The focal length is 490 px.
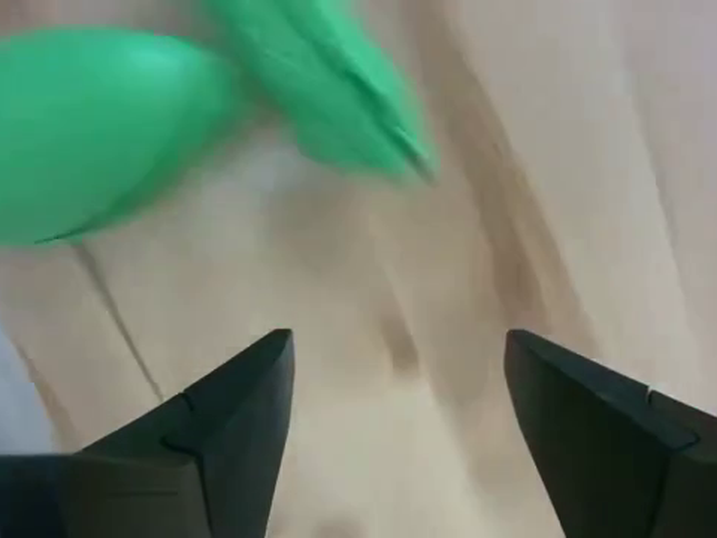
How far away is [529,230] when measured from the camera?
0.502ft

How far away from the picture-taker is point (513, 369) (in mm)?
103

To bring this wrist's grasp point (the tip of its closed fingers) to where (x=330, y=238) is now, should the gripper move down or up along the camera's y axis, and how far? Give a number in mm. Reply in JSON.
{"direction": "up", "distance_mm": 28}

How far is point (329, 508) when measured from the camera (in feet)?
0.595

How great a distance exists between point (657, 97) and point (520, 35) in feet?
0.150

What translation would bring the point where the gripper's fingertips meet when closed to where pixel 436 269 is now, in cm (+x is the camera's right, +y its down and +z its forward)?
(1.2, -1.9, 4.8)

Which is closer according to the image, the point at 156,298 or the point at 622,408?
the point at 622,408

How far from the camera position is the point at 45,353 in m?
0.163

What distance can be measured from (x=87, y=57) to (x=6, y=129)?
0.026 m

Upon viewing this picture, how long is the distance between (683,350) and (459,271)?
0.084m

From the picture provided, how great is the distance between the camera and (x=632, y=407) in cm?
6.9

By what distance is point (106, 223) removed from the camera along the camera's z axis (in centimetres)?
14.7

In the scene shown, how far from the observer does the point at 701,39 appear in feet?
0.451

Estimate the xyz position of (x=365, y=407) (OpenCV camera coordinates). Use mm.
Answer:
(2, 49, 171)

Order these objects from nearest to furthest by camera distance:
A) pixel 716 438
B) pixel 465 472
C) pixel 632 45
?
pixel 716 438 < pixel 632 45 < pixel 465 472

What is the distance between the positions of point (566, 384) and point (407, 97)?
0.095 meters

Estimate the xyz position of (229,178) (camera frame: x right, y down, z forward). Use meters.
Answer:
(-0.039, -0.027, 0.148)

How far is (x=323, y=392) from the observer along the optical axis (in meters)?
0.168

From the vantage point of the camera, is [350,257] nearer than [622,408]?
No

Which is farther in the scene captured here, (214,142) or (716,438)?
(214,142)

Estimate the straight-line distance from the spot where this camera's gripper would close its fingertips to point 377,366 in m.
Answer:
0.059

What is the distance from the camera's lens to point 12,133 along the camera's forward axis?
0.392 ft

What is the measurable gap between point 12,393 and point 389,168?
148 mm

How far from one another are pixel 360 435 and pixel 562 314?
0.082 m

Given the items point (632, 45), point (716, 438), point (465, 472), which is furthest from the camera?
point (465, 472)

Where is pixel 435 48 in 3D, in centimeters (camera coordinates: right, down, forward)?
(2.2, -6.4, 14.1)

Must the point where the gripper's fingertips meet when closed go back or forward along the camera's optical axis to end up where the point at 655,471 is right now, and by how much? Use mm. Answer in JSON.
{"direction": "back", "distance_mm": 48}
